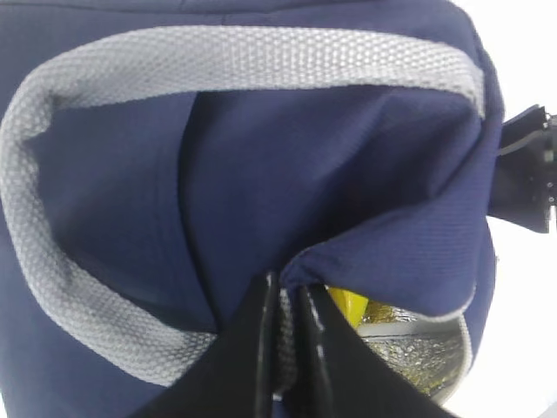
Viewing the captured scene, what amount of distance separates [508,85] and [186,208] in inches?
21.19

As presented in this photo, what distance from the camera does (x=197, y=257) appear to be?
12.5cm

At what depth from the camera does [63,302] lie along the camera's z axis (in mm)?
122

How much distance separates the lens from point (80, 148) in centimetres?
12.4

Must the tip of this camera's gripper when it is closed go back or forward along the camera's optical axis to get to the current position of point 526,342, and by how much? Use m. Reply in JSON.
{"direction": "forward", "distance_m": 0.367}

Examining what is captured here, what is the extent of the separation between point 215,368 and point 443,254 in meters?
0.072

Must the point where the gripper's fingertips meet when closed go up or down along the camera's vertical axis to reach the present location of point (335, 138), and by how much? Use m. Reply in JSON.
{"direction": "up", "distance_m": 0.051}

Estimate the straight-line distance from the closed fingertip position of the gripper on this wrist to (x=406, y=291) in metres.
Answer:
0.034

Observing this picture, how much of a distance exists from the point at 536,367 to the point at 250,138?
522mm

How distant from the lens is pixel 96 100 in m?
0.118

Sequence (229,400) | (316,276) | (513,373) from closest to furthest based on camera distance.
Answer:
(229,400) < (316,276) < (513,373)

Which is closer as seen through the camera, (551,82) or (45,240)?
(45,240)

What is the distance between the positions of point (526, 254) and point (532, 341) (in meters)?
0.098

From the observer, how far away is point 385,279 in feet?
0.376

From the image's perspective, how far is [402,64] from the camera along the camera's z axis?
0.376 feet

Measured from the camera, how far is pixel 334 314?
3.69 inches

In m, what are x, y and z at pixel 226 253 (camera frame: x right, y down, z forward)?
(-0.015, 0.017, 0.124)

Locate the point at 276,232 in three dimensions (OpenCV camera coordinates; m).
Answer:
(-0.001, 0.011, 0.122)

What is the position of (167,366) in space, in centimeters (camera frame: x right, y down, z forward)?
(-3.1, 4.8, 12.1)

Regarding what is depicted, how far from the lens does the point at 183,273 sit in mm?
125

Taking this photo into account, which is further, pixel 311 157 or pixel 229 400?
pixel 311 157

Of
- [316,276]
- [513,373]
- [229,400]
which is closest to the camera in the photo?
[229,400]

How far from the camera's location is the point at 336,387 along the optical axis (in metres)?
0.069

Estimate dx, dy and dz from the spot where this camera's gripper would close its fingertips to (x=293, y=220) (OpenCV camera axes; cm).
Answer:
(0.2, -2.8, 0.2)

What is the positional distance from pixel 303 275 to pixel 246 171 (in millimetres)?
33

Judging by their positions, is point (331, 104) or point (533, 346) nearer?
point (331, 104)

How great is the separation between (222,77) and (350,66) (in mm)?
34
